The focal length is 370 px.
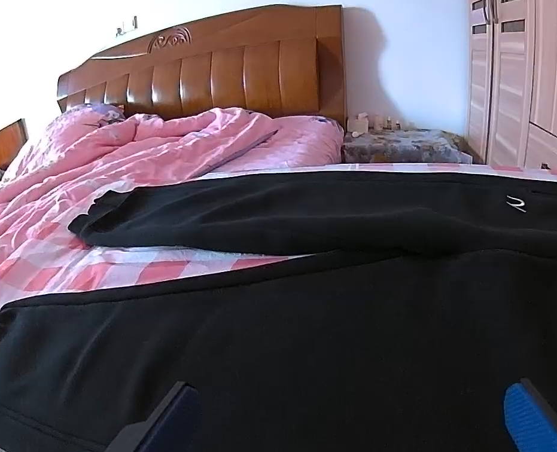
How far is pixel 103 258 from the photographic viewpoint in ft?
1.464

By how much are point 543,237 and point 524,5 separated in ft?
3.278

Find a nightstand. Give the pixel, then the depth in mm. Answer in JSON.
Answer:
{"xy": [404, 143], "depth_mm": 1466}

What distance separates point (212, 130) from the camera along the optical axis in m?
1.411

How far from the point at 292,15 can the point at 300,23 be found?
0.058 m

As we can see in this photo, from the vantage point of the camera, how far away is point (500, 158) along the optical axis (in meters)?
1.173

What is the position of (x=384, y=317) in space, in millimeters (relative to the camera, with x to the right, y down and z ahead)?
(78, 67, 259)

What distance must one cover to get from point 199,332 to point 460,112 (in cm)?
178.0

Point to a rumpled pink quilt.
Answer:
[55, 187]

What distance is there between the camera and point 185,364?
0.253 m

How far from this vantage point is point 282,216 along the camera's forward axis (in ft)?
1.286

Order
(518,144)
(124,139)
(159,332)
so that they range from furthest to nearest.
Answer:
1. (124,139)
2. (518,144)
3. (159,332)

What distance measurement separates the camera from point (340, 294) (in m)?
0.293

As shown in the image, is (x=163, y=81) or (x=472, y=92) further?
(x=163, y=81)

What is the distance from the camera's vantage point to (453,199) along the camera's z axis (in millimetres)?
413

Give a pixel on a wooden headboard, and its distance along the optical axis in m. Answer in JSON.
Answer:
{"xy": [212, 67], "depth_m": 1.678}

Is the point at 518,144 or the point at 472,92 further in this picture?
the point at 472,92

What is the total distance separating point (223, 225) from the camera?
0.414 m

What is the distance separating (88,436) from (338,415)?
0.583 ft

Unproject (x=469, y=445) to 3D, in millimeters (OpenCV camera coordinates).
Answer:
(100, 118, 154)
